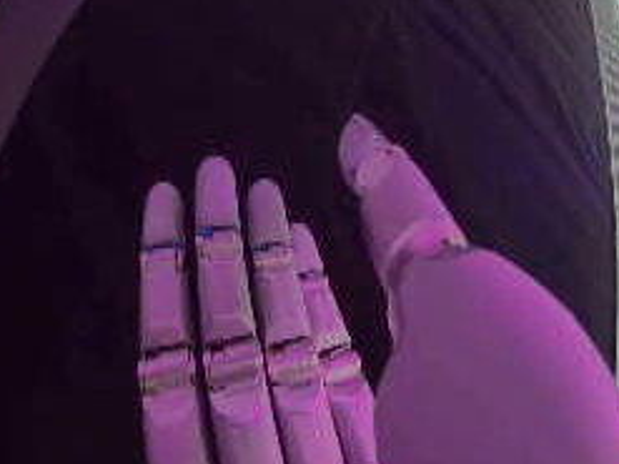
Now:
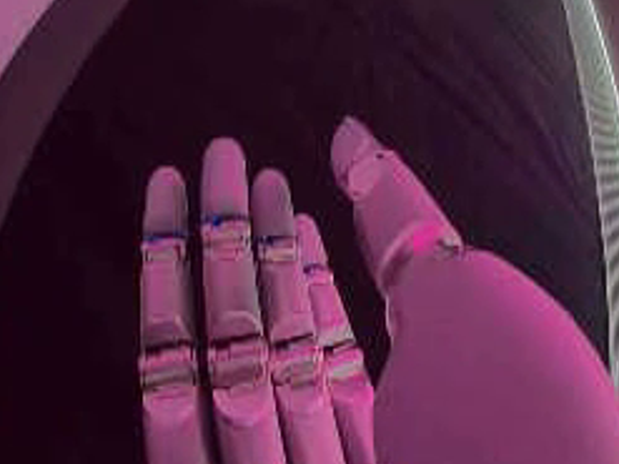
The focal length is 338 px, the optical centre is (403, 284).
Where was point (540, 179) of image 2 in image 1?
[555, 150]
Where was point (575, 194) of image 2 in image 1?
[590, 168]
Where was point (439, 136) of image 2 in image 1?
[456, 99]
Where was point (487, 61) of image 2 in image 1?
[506, 26]
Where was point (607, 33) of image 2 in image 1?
out of view
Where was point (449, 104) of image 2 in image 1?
[467, 66]
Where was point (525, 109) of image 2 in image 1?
[543, 78]
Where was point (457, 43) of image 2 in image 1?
[476, 6]
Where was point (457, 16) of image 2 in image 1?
out of view
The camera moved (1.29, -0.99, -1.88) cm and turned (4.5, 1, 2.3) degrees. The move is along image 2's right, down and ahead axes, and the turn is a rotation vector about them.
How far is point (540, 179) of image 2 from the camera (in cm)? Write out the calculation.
In image 1: (555, 150)
Lens distortion: too large to triangulate
Depth by eye ≈ 130.6 cm
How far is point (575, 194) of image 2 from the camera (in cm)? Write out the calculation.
In image 1: (590, 168)
Lens distortion: too large to triangulate
Depth by eye ≈ 149.5 cm
